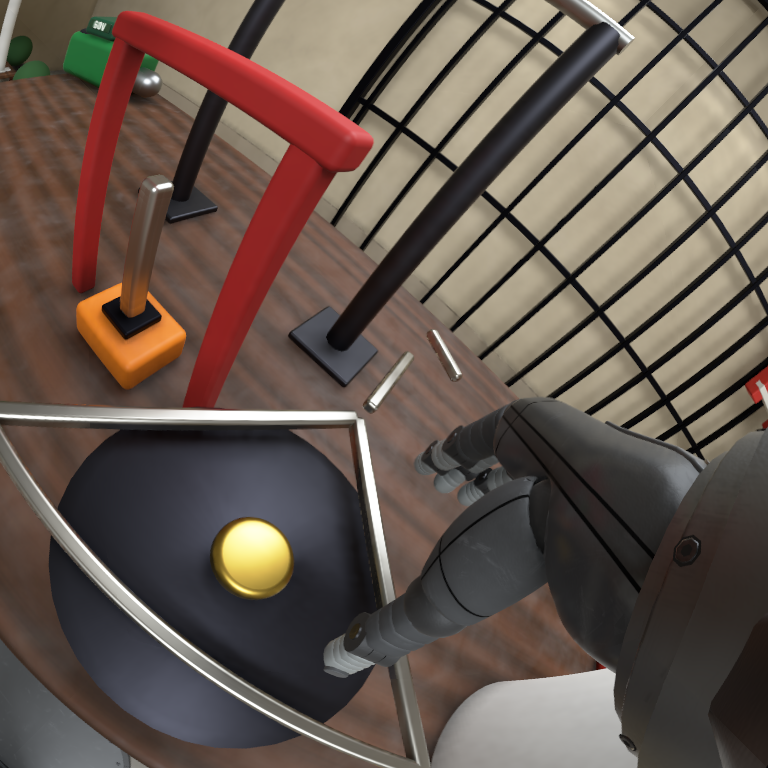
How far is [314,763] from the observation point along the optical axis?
0.194 metres

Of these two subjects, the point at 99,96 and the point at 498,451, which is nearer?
the point at 498,451

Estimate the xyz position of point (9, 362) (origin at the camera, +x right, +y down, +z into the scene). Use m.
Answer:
(-0.352, -0.020, 0.227)

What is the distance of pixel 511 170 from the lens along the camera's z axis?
4.522 feet

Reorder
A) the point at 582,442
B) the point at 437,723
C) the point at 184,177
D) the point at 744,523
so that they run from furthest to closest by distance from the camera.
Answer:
the point at 184,177 → the point at 437,723 → the point at 582,442 → the point at 744,523

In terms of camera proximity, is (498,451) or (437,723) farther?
(437,723)

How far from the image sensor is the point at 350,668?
9.6 cm

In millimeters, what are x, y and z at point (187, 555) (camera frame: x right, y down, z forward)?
(-90, 79, 144)

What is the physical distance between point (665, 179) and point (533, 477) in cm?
177.5

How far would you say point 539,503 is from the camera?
0.226 ft

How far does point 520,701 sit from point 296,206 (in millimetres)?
429

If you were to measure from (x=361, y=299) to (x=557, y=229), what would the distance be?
1.277m

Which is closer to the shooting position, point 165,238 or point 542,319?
point 165,238

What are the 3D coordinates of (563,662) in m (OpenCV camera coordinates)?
(0.261, 0.405, 0.398)

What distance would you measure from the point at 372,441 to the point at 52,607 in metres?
0.378

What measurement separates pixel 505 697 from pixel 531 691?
28 millimetres

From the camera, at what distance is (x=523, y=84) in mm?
1148

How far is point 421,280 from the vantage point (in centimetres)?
181.9

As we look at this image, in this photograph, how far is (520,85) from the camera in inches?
45.48

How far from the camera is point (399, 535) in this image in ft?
1.281

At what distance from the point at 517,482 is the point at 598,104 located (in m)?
1.755

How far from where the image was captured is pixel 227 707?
112mm

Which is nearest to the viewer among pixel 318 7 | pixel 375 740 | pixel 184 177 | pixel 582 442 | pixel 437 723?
pixel 582 442
